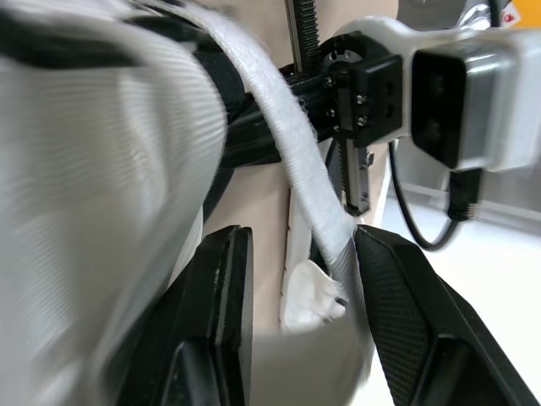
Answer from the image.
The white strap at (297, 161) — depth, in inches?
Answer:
It's roughly 3.2 in from the lens.
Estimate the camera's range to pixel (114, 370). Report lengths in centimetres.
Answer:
That's 6.3 cm.
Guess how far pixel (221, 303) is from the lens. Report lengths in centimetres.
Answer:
Roughly 6.0 cm.
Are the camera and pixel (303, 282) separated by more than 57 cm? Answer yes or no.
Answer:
no
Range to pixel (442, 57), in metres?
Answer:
It's roughly 0.107 m from the lens.
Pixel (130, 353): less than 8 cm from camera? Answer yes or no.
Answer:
yes
